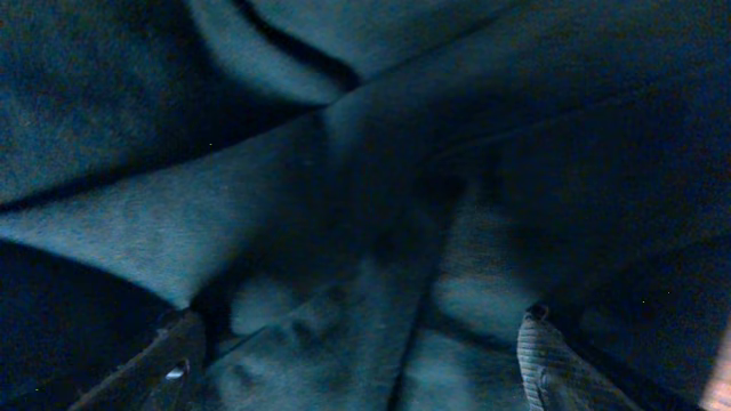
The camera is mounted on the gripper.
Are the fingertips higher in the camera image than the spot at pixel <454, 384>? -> yes
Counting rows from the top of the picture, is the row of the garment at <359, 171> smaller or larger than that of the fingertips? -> smaller
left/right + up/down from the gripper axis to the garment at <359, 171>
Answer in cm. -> left 0.1 cm, up 4.0 cm
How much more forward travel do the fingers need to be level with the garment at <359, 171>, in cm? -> about 1.6 cm
